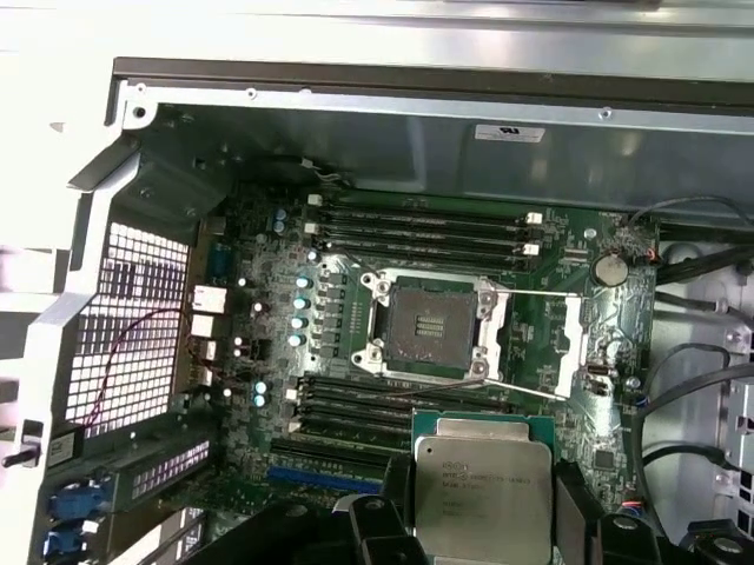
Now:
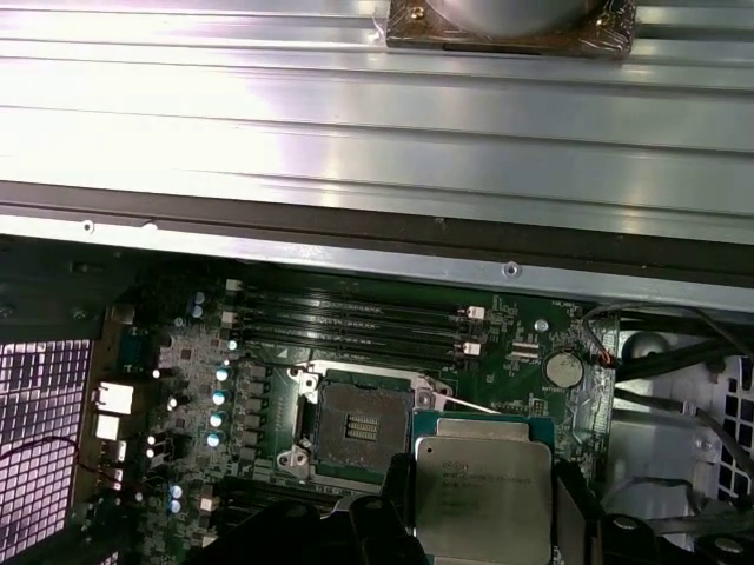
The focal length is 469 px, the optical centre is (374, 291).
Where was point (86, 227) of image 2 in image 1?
[250, 94]
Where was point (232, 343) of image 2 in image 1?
[312, 253]
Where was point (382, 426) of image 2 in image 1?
[448, 325]
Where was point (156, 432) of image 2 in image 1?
[240, 336]
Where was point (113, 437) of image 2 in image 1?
[207, 334]
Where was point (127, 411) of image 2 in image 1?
[221, 310]
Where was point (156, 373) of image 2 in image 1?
[242, 282]
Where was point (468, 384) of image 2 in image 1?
[524, 286]
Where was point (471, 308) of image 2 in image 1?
[530, 215]
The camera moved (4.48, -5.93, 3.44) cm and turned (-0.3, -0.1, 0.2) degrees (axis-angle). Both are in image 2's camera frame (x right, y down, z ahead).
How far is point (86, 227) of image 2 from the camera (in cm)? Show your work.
In image 1: (250, 94)
Lens distortion: small
Without the rotation = (250, 94) rotated by (0.3, 0.1, -0.2) degrees = (250, 92)
Shift in x = 250 - 86 = 164 px
Pixels from centre = 250 - 374 = -124 px
Depth = (focal length * move right - pixels from centre * move ahead) / shift = (469 * 4.48 - (-124) * 3.44) / 164 = (2101.12 - (-426.56)) / 164 = 2527.68 / 164 = 15.4 cm
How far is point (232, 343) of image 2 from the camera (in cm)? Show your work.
In image 1: (312, 253)
Lens distortion: small
Without the rotation = (312, 253) rotated by (0.3, 0.1, -0.2) degrees = (313, 251)
Shift in y = 251 - 343 = -92 px
Pixels from centre = 251 - 291 = -40 px
Depth = (focal length * move down - pixels from centre * move ahead) / shift = (469 * (-5.93) - (-40) * 3.44) / (-92) = (-2781.17 - (-137.6)) / (-92) = -2643.57 / (-92) = 28.7 cm
